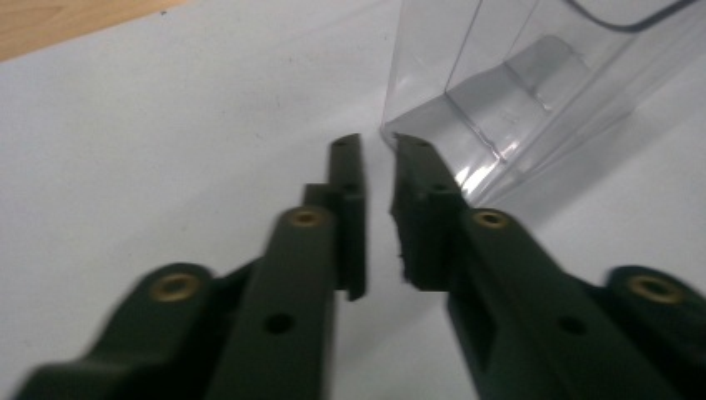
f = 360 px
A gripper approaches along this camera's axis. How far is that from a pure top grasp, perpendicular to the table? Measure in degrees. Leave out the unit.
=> 24
